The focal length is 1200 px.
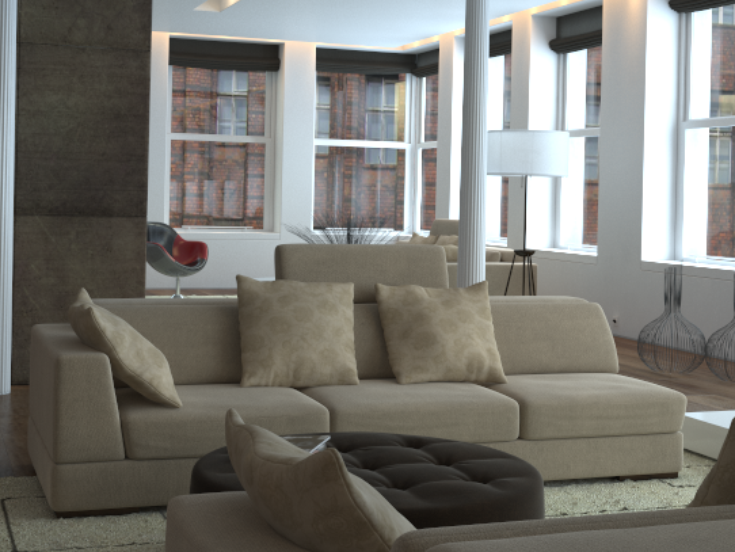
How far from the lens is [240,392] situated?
4652 millimetres

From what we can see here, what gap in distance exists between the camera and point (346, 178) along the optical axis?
15.2 meters

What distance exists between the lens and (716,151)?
9.65 m

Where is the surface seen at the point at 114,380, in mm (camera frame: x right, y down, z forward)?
(-989, 406, 4725)

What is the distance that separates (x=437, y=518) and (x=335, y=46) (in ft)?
39.7

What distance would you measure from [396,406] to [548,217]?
25.4 feet

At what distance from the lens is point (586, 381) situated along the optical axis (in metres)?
5.17

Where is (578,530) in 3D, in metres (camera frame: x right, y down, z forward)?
(0.31, 0.37, 1.79)

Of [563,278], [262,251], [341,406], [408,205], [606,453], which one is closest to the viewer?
[341,406]

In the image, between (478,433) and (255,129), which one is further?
(255,129)

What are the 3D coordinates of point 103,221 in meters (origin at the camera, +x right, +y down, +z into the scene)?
(-1.58, -0.33, 7.17)

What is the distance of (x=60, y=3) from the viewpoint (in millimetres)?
6989

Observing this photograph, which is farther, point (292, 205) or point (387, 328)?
point (292, 205)

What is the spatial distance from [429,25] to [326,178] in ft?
10.0

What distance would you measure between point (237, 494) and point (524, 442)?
2.64 metres

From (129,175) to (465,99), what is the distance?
218 cm

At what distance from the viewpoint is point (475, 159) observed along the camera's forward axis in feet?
25.2

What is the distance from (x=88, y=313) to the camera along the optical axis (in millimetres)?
4188

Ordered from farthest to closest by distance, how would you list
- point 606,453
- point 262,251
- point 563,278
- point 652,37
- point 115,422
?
point 262,251, point 563,278, point 652,37, point 606,453, point 115,422

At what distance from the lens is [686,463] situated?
212 inches

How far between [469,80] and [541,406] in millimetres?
3350

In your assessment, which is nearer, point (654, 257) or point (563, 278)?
point (654, 257)

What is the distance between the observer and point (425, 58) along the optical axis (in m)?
15.1
